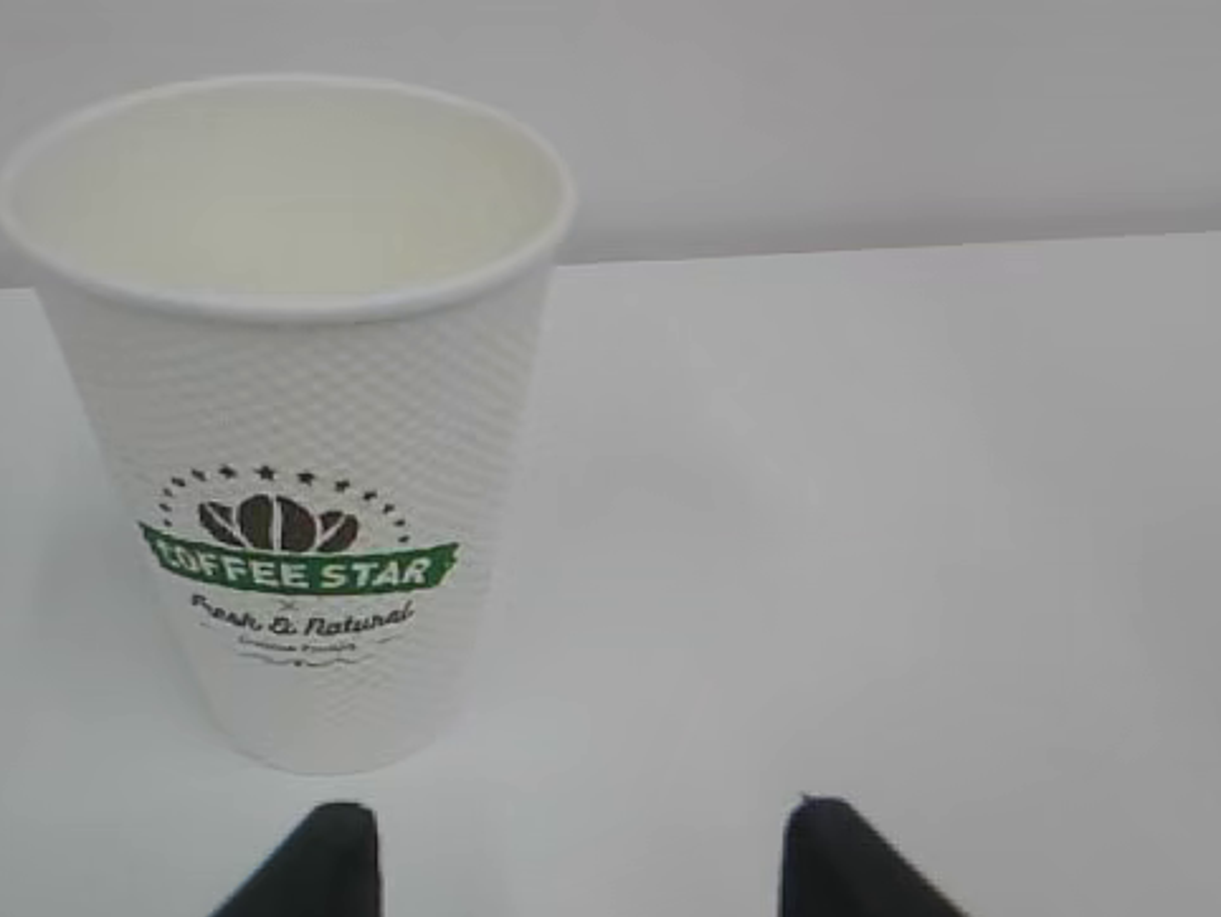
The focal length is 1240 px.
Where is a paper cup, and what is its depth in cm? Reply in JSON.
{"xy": [292, 431], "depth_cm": 18.8}
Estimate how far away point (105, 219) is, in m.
0.21
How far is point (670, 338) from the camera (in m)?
0.40
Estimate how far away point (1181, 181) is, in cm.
48.8
